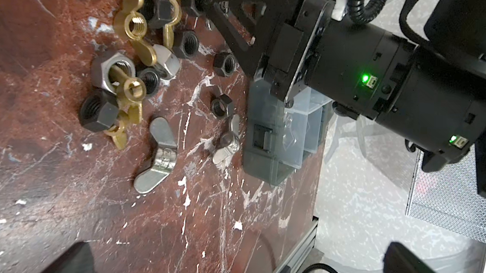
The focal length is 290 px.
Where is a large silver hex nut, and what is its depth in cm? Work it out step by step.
Pixel: (167, 65)
Edges: (166, 48), (168, 79)
Apparent size = sqrt((168 - 166)^2 + (79 - 48)^2) = 31 px
Actual size: about 2.1 cm
Depth = focal length * actual size / apparent size = 290 * 2.1 / 31 = 19.6 cm
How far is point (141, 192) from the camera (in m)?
0.220
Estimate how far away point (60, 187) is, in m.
0.172
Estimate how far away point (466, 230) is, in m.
0.580
